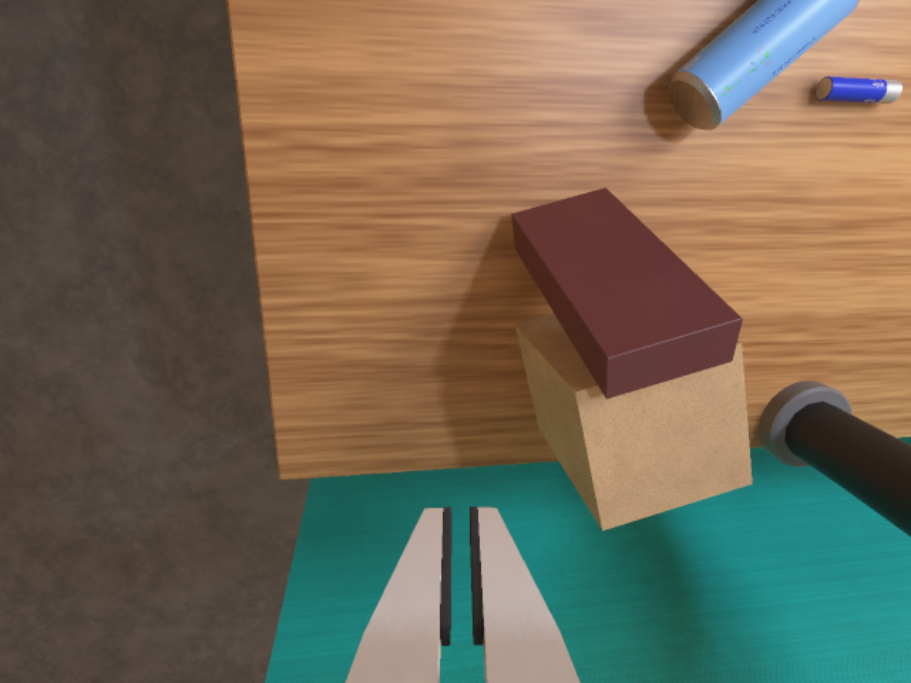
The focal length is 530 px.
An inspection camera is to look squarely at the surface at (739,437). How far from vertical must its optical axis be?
Approximately 0 deg.

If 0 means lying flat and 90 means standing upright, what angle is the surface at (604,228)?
Approximately 67 deg.

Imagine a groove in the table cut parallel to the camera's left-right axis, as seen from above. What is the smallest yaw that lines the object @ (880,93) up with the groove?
Approximately 1 deg.

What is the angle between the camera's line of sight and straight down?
Approximately 19 deg.

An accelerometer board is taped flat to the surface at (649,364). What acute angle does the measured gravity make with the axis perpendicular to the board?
Approximately 23 deg.

